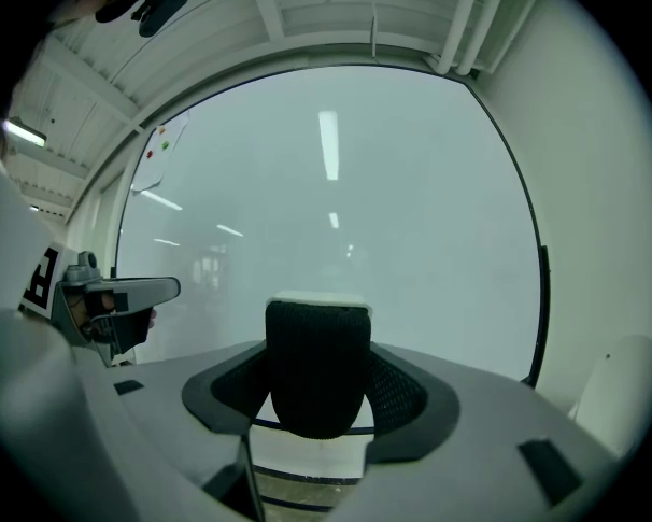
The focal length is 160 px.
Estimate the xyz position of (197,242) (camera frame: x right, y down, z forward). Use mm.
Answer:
(-249, -35, 264)

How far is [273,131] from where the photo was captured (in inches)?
11.03

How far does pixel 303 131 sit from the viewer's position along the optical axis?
0.903 ft

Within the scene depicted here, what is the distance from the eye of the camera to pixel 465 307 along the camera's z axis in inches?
8.70

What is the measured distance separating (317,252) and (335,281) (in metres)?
0.05

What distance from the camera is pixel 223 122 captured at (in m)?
0.30

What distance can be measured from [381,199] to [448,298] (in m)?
0.19

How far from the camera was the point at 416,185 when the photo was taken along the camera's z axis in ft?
0.83

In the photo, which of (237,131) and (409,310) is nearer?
(409,310)

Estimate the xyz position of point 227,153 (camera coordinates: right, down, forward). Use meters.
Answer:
(-0.214, -0.236, 0.283)

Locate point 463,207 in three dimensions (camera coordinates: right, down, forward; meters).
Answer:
(0.256, -0.099, 0.244)

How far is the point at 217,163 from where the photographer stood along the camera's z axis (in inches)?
11.09

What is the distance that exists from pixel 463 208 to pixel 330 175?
25.2cm

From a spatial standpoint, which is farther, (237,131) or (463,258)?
(237,131)

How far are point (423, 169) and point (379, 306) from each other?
26.2 cm

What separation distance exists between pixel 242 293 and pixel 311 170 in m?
0.24

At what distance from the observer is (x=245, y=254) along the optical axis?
25.4cm

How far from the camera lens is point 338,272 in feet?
0.79

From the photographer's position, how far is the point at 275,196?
0.858 ft

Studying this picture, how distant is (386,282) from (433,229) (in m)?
0.12
